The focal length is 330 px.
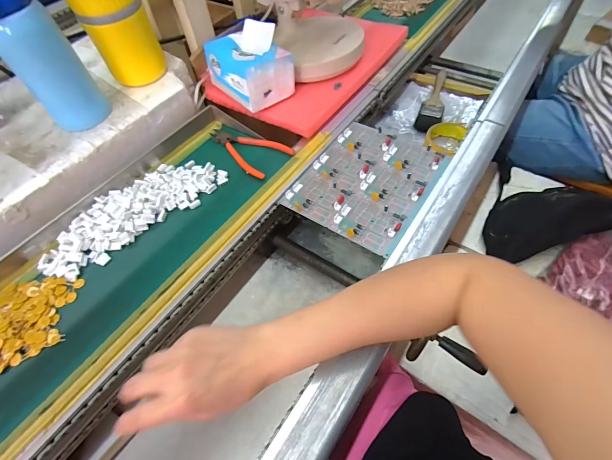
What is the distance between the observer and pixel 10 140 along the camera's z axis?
48.3 centimetres

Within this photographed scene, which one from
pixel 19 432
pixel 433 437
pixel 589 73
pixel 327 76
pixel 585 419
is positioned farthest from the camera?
pixel 589 73

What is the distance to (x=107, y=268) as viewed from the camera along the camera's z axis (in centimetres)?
41.7

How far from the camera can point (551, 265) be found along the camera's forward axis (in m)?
0.62

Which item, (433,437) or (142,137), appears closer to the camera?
(433,437)

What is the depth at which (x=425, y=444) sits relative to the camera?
15.87 inches

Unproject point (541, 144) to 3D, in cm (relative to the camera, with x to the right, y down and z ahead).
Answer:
(55.1, -20.0, 76.3)

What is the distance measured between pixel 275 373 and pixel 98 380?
20.6cm

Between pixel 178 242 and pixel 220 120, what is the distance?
239mm

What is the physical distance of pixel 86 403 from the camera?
1.118 ft

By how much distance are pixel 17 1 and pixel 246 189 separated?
13.01 inches

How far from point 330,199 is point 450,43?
0.68 metres

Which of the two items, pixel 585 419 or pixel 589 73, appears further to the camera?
pixel 589 73

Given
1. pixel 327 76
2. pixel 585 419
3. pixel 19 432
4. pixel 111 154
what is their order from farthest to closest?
pixel 327 76 → pixel 111 154 → pixel 19 432 → pixel 585 419

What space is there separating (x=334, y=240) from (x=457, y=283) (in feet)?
0.95

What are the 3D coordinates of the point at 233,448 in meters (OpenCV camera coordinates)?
(-0.088, 0.267, 0.396)

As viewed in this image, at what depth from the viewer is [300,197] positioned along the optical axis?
0.48m

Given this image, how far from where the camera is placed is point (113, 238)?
0.43 m

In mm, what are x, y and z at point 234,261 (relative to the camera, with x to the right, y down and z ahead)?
(-99, 44, 450)

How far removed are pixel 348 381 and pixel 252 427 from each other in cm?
16.8

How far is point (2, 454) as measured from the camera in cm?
30.8

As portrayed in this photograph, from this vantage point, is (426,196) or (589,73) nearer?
(426,196)

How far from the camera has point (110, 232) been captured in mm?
430
